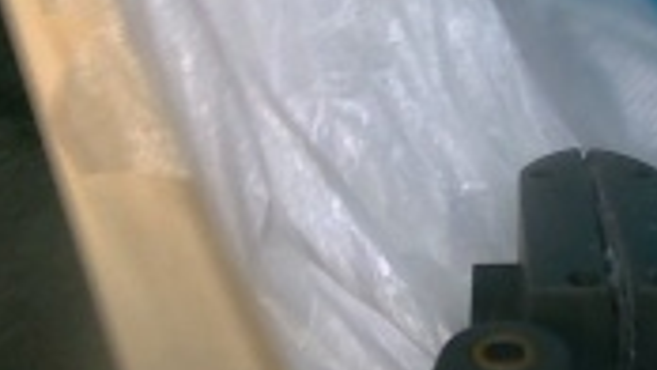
Input: In this image, which is closer: the spot at (247, 322) or the spot at (24, 273)? Answer in JSON.
Output: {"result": "spot at (247, 322)"}
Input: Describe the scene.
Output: A wrinkled, shiny, translucent whitish sheet or bag fills most of the view, partly overlapping a pale tan strip on the left. A dark gripper shows at the lower right, and there is a bit of blue in the top right corner. The far left is dark, and the image is blurry.
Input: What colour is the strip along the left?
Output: Pale tan
Input: What's the depth to the spot at (549, 88) (mm)? Answer in JSON.
Output: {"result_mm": 109}
Input: Looking at this photo, is the spot at (66, 186) or the bag near (319, 96) farther from where the picture was taken? Answer in JSON.
Output: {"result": "spot at (66, 186)"}
Input: From the viewpoint of this shot, is the spot at (598, 364) under 40 millimetres away? Answer in JSON.
Output: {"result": false}
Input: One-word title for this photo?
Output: Plastic
